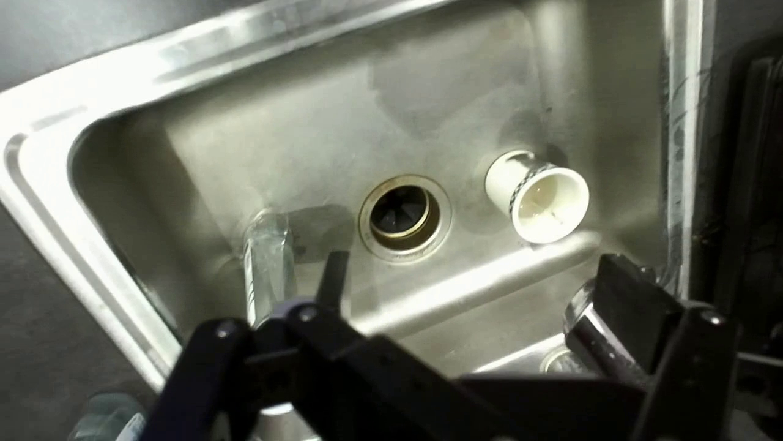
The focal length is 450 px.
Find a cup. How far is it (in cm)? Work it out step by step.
Position in the image: (541, 196)
Edges: (485, 180), (583, 219)
Size in the image = √((583 - 485)² + (219 - 180)²) = 105 px
Physical size ≈ 11.5 cm
Distance from the camera = focal length × physical size / size in the image = 450 × 11.5 / 105 = 49.3 cm
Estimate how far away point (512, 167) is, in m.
0.49
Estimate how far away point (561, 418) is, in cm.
8.3
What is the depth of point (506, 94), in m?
0.50
